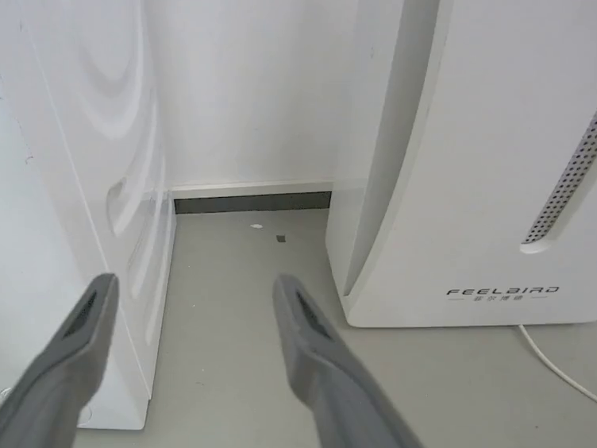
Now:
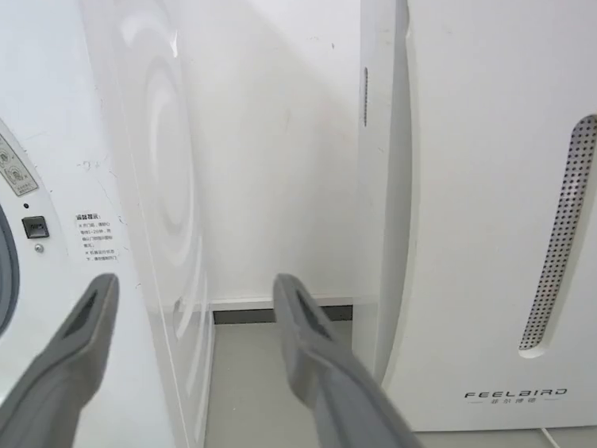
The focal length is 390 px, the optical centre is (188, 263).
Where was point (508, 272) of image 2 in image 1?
[534, 150]
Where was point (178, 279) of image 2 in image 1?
[115, 156]
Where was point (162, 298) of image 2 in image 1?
[83, 181]
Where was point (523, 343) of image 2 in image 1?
[527, 237]
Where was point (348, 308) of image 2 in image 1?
[326, 195]
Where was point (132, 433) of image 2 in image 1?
hidden
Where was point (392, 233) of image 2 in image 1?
[397, 93]
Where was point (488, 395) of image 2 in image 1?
[473, 293]
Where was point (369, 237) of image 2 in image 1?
[363, 103]
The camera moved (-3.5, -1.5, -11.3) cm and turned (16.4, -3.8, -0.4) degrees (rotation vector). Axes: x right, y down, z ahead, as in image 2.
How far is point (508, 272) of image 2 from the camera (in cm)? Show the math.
Same point in image 1: (534, 150)
Lens distortion: too large to triangulate
Depth: about 47.2 cm
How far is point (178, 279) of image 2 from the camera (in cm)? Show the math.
Same point in image 1: (115, 156)
Lens distortion: small
With the camera's turn undone = (115, 156) rotated by (-16.4, 3.8, 0.4) degrees = (144, 270)
Disparity in x = 144 - 178 = -34 px
Pixels from centre = 144 - 188 = -44 px
Depth = (focal length * move right - pixels from centre * move ahead) / disparity = (390 * (-3.5) - (-44) * (-11.3)) / (-34) = (-1365 - 497.2) / (-34) = -1862.2 / (-34) = 54.8 cm
